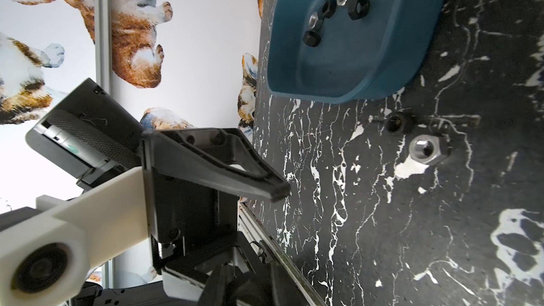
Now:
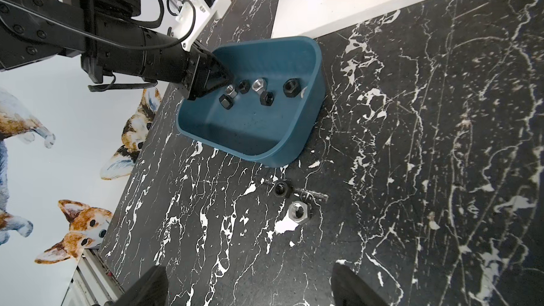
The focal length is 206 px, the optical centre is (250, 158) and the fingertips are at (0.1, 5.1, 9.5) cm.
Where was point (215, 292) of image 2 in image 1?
[338, 239]
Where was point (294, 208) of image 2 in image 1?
[417, 146]
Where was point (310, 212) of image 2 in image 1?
[447, 146]
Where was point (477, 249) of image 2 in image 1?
out of view
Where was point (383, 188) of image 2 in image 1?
out of view
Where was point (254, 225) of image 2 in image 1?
[368, 172]
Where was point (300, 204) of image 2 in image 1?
[426, 139]
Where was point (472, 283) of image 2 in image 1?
out of view
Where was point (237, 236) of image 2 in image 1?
[351, 186]
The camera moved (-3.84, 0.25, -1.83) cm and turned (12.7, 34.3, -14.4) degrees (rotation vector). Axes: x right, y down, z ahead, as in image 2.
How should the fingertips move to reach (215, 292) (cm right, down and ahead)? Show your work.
Match in image 1: (338, 239)
Lens distortion: small
Without the rotation = (338, 239) rotated by (-12.7, -34.3, 14.4) degrees = (182, 299)
Disparity in x = 182 - 215 = -33 px
Pixels from centre = 182 - 250 = -68 px
Depth = (focal length * move right - pixels from centre * move ahead) / disparity = (206 * (-3.84) - (-68) * (-1.83)) / (-33) = (-791.04 - 124.44) / (-33) = -915.48 / (-33) = 27.7 cm
Right of the camera: about -4.7 cm
Down from the camera: about 16.8 cm
From the fingertips = (right, down, depth) - fingertips = (-4.7, 16.8, 27.7) - (0.1, 5.1, 9.5) = (-4.8, 11.7, 18.2) cm
Is that point where the fingertips would close? no
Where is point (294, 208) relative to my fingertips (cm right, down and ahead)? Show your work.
Match in image 1: (417, 146)
Lens distortion: small
Without the rotation = (417, 146) rotated by (-12.7, -34.3, 14.4) degrees = (263, 210)
Disparity in x = 263 - 294 = -31 px
Pixels from centre = 263 - 250 = 13 px
Depth = (focal length * move right - pixels from centre * move ahead) / disparity = (206 * (-3.84) - 13 * (-1.83)) / (-31) = (-791.04 - (-23.79)) / (-31) = -767.25 / (-31) = 24.8 cm
Right of the camera: about 5.3 cm
Down from the camera: about 5.7 cm
From the fingertips = (right, down, depth) - fingertips = (5.3, 5.7, 24.8) - (0.1, 5.1, 9.5) = (5.2, 0.6, 15.3) cm
Is that point where the fingertips would close? no
